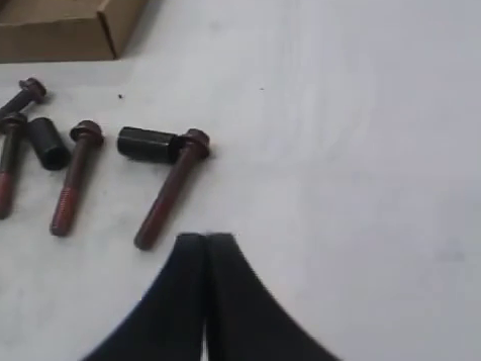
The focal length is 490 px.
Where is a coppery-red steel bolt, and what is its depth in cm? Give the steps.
Pixel: (171, 190)
Opposite edges: (147, 249), (201, 132)
Size in the image = √((201 − 147)² + (249 − 132)²) = 129 px
Real size ≈ 7.2 cm
Depth = focal length × real size / size in the image = 490 × 7.2 / 129 = 27.3 cm
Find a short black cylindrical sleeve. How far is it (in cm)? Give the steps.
Pixel: (147, 143)
Opposite edges: (117, 140), (179, 150)
Size in the image = √((179 − 117)² + (150 − 140)²) = 63 px
Real size ≈ 3.7 cm
Depth = focal length × real size / size in the image = 490 × 3.7 / 63 = 28.8 cm
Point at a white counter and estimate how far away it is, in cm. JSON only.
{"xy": [388, 64], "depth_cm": 31.7}
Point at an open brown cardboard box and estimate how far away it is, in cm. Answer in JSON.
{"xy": [15, 39], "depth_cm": 36.9}
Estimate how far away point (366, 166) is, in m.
0.263
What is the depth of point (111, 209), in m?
0.271
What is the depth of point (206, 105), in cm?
31.8
